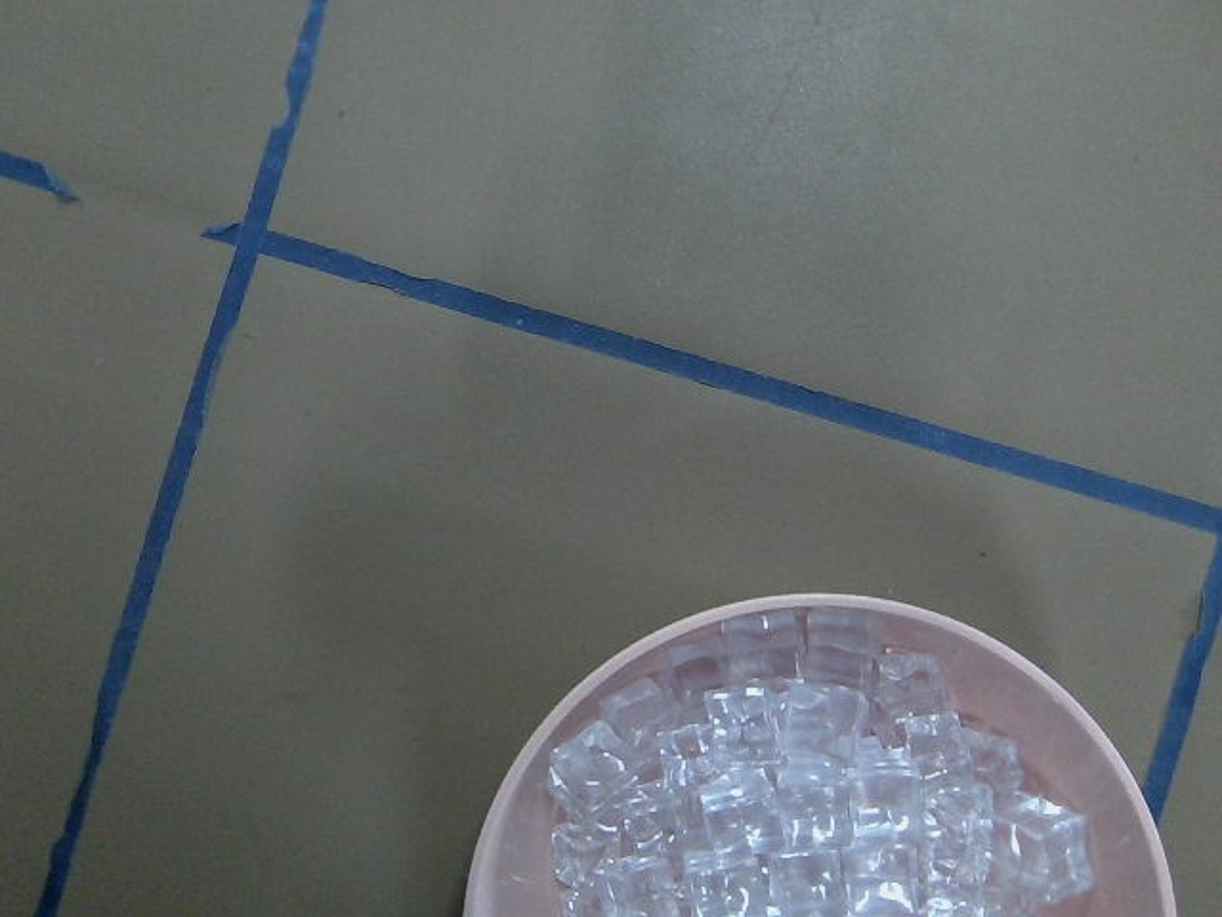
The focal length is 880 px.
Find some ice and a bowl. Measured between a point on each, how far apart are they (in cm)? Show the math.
Ice: pixel (804, 879), depth ≈ 28.8 cm
Bowl: pixel (999, 688), depth ≈ 27.6 cm
Difference in the image plane ≈ 8.8 cm
Depth difference = 28.8 - 27.6 = 1.2 cm
Total distance = √(difference in the image plane² + depth difference²) = √(8.8² + 1.2²) = 8.9 cm
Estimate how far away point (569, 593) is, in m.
0.351
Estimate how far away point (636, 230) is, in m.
0.351
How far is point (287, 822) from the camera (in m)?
0.354
